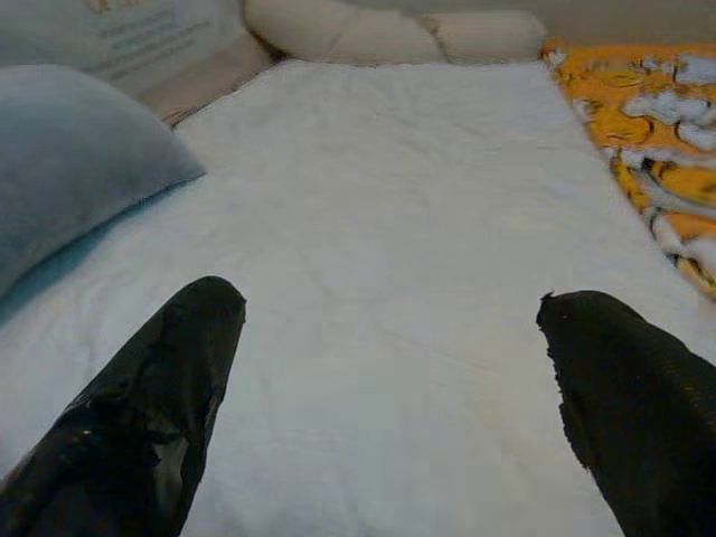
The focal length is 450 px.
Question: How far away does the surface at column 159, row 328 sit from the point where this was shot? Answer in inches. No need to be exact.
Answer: Looks like 3 inches.

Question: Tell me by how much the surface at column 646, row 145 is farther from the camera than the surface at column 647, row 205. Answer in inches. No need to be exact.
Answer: Roughly 5 inches.

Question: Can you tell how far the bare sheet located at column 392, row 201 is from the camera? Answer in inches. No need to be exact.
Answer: Estimated at 24 inches.

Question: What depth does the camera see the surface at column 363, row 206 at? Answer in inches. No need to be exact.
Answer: It's about 23 inches away.

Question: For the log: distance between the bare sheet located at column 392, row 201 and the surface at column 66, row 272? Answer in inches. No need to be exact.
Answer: Approximately 15 inches.

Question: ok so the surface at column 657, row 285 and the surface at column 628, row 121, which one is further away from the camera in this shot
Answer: The surface at column 628, row 121 is the more distant one.

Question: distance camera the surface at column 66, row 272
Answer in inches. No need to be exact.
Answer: 20 inches, roughly.

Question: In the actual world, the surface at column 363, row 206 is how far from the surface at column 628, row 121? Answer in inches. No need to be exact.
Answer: roughly 20 inches

